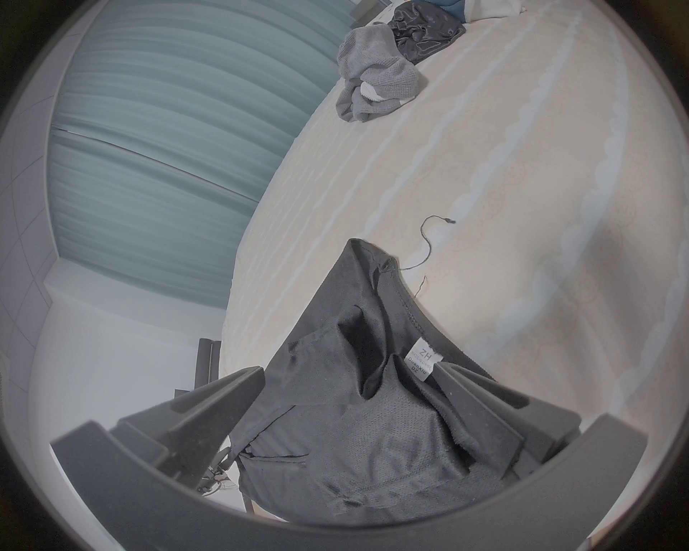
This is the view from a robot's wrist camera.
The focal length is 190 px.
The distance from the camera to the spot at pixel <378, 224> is 0.184 m.
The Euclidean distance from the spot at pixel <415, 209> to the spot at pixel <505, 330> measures 0.117 m.
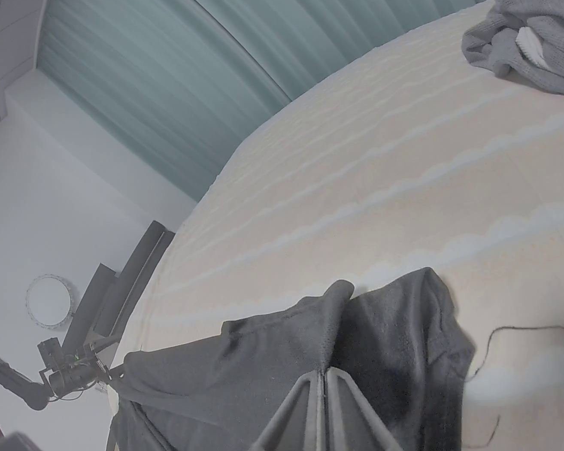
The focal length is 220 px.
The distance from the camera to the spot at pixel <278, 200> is 0.331 m.
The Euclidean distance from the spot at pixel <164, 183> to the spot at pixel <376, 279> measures 2.745 m.
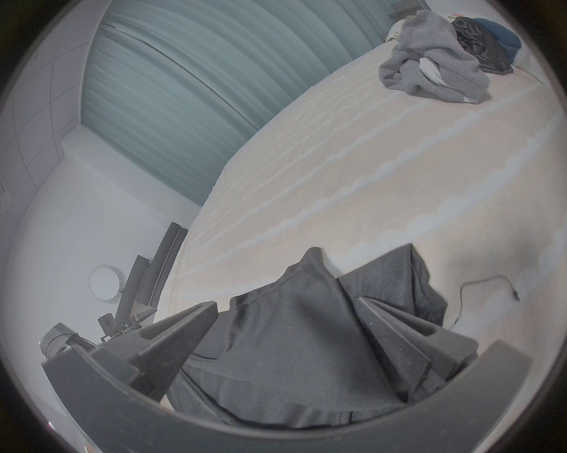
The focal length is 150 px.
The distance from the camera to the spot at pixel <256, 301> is 0.169 m.
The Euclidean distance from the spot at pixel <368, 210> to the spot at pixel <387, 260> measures 0.057 m.
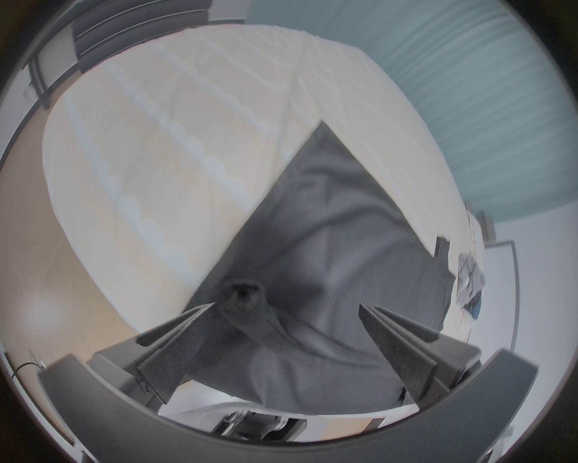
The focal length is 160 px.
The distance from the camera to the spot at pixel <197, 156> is 0.123 m.
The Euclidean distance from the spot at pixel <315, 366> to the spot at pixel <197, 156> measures 0.237 m.
